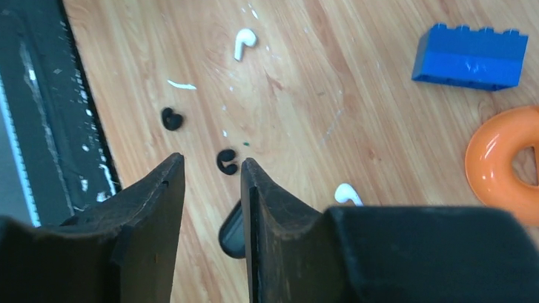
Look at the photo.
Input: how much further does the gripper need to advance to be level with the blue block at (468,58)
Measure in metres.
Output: About 0.112 metres
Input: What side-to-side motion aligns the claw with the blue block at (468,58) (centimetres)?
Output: 19.3 centimetres right
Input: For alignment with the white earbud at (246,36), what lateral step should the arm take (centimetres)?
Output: 2.7 centimetres right
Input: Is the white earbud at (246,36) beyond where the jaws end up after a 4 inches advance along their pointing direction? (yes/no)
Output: Yes
